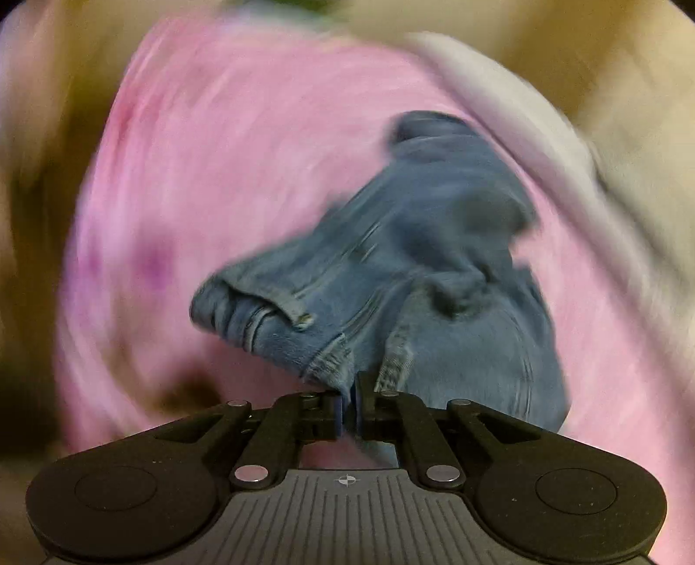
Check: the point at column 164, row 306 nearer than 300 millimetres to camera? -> Yes
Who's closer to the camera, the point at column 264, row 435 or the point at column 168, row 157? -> point at column 264, row 435
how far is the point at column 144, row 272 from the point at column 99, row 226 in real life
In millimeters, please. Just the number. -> 86
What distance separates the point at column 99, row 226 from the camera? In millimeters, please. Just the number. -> 249
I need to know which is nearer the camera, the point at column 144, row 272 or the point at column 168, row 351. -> point at column 168, row 351
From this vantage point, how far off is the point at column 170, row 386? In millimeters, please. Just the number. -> 193
